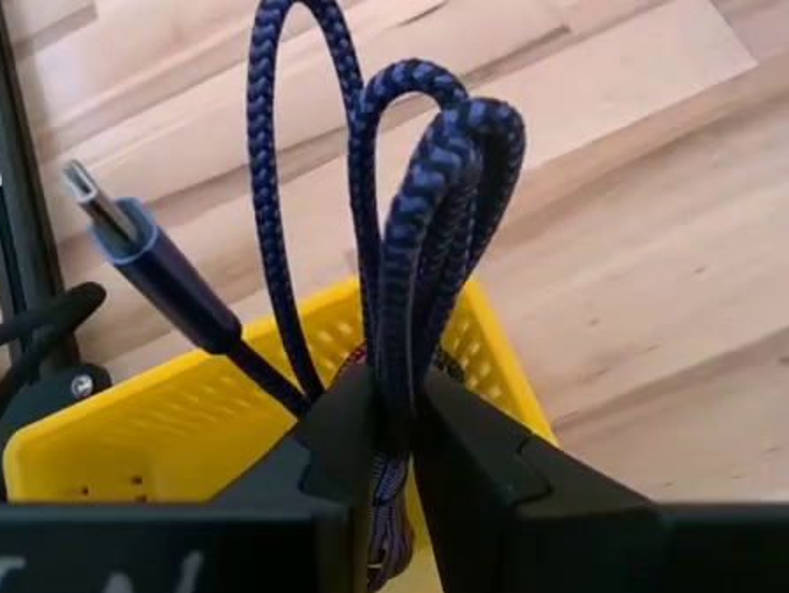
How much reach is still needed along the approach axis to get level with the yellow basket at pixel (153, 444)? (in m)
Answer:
0.084 metres
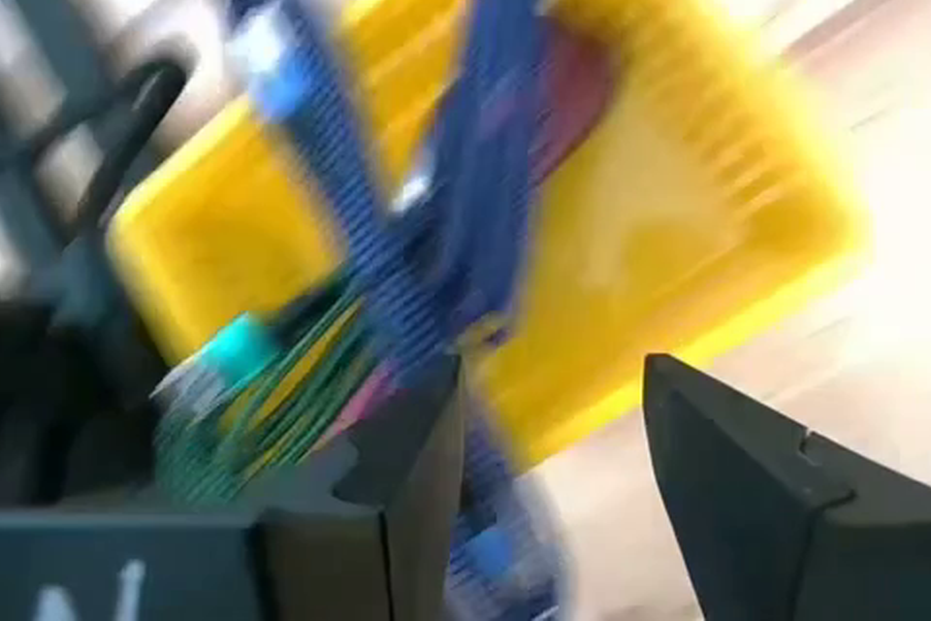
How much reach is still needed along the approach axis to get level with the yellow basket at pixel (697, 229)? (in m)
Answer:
0.089 metres
